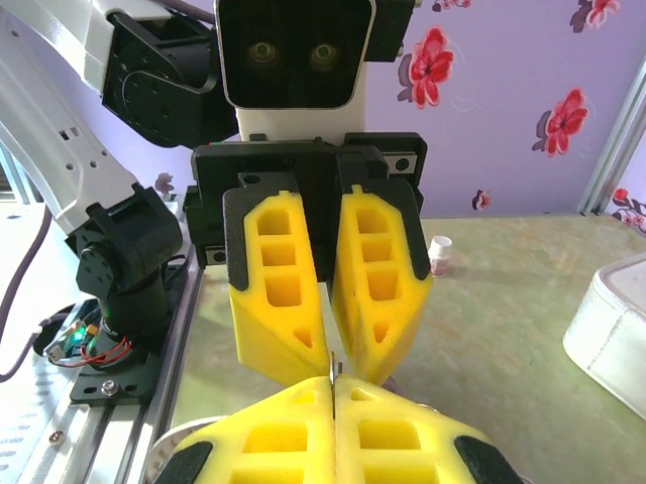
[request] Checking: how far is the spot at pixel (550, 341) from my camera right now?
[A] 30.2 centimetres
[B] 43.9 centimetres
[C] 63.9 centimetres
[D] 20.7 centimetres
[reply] [B] 43.9 centimetres
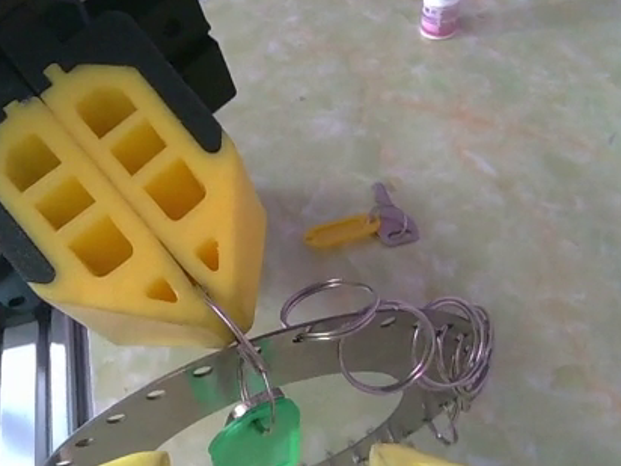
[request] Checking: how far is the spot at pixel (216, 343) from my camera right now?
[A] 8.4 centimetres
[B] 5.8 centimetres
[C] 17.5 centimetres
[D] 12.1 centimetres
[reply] [D] 12.1 centimetres
